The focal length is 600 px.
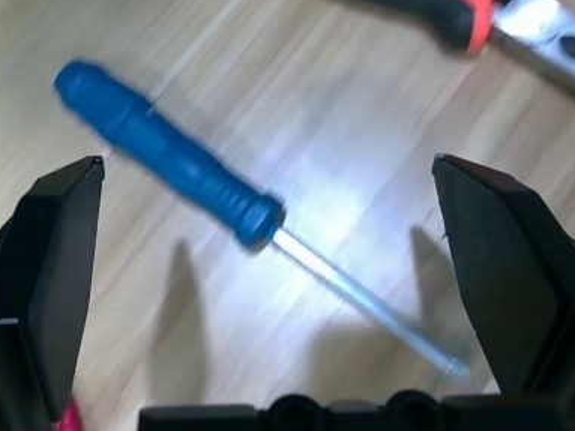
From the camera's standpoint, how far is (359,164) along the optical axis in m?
0.210

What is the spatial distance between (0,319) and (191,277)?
0.135 m

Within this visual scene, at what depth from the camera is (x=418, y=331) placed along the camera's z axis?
0.646ft

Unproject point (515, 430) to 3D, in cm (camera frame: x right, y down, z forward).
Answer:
(2.4, 2.2, 6.5)

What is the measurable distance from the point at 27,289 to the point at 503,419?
0.062 m

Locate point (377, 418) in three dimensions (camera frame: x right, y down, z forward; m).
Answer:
(0.009, 0.021, 0.065)

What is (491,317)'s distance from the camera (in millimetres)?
109

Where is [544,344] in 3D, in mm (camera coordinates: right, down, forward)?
(38, 19, 91)

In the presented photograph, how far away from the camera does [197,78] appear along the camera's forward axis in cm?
21.9

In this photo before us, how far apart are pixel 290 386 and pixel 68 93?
121 mm

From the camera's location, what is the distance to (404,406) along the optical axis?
0.219 feet

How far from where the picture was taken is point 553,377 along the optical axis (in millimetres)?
94

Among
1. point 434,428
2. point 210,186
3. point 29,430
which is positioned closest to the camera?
point 434,428

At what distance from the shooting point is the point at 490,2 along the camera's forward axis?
0.627ft

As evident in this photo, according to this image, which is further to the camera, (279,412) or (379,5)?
(379,5)

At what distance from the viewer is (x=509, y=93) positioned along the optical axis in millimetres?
206

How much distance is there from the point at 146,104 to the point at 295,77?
0.189ft

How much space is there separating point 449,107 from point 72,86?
0.423 ft

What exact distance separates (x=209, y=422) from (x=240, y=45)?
17.8 cm

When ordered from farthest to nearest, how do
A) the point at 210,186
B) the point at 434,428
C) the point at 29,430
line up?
1. the point at 210,186
2. the point at 29,430
3. the point at 434,428

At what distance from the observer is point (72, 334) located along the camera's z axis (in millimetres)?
102

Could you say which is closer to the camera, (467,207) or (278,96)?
(467,207)

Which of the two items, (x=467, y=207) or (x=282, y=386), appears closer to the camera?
(x=467, y=207)
